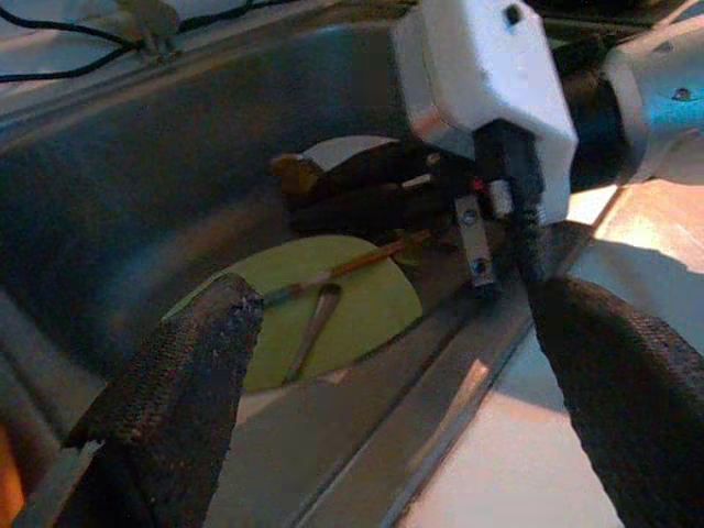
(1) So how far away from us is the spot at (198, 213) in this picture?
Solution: 46.3 cm
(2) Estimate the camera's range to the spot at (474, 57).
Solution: 12.2 cm
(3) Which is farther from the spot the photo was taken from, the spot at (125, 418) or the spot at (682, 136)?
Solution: The spot at (682, 136)
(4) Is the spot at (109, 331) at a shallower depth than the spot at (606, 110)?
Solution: No
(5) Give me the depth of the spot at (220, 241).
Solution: 46.4 cm
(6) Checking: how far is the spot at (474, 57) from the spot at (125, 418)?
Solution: 11.9 cm
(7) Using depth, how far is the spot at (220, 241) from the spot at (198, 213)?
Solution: 3.7 cm
